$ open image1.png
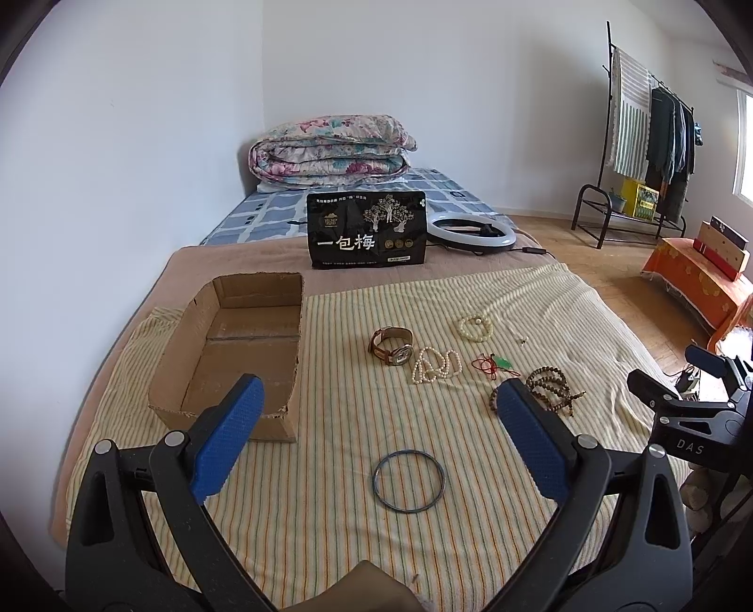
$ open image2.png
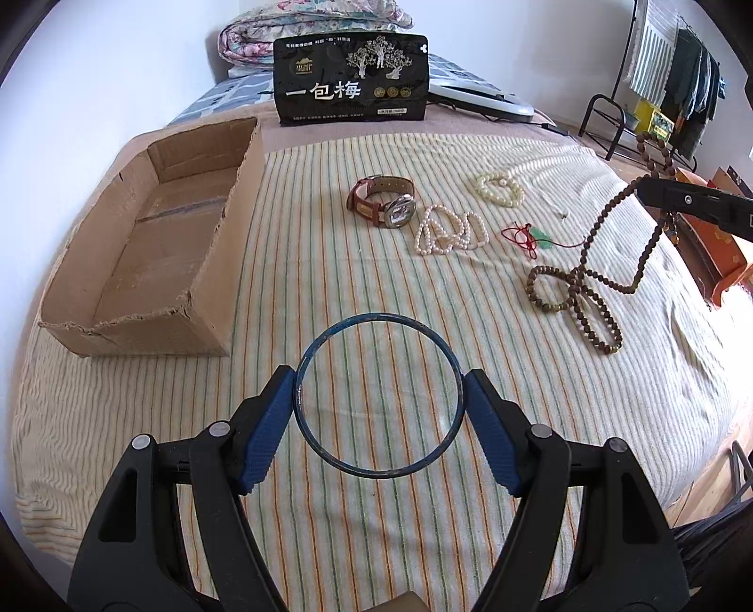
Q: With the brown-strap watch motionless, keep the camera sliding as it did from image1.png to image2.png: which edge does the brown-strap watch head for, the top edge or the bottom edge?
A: The top edge.
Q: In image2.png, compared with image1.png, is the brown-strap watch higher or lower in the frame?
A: Higher.
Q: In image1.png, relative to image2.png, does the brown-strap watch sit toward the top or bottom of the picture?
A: Bottom.
